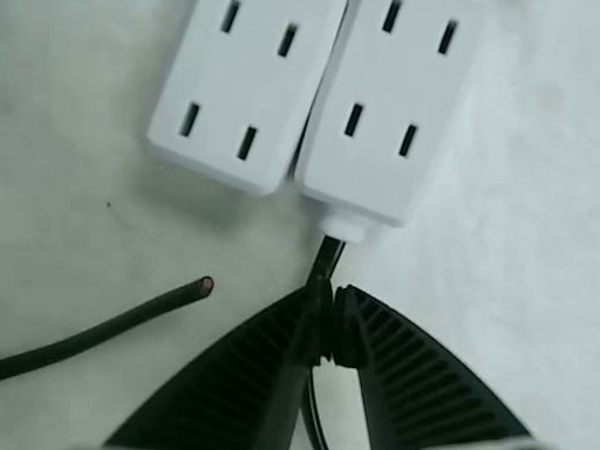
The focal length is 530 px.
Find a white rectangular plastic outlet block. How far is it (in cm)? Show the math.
Location: (230, 115)
Endpoints: (183, 40), (315, 89)
Apparent size = √((315 - 183)² + (89 - 40)²) = 141 px
Real size ≈ 2.8 cm
Depth = focal length · real size / apparent size = 530 · 2.8 / 141 = 10.5 cm
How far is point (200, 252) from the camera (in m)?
0.133
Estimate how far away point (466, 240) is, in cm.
13.6
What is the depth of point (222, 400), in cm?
9.0
